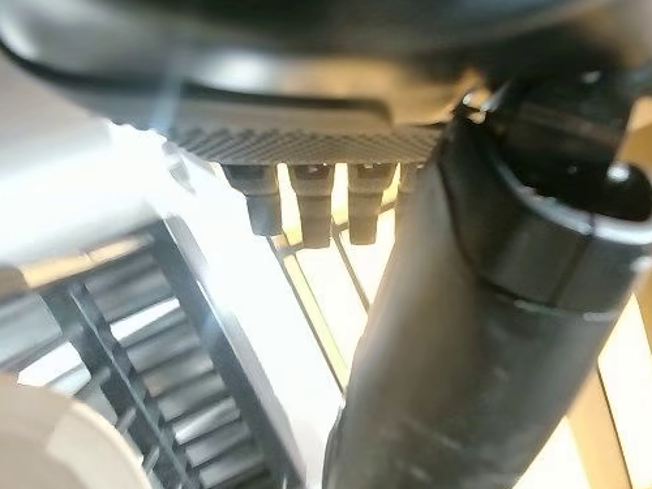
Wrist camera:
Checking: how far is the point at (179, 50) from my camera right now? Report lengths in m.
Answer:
0.056 m
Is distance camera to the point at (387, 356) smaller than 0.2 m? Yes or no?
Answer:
yes
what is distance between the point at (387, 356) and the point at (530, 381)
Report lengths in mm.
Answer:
24 mm
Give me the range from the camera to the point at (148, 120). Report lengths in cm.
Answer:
7.3 cm
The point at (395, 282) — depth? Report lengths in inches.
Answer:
2.7 in
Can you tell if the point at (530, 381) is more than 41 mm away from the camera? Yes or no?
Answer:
yes
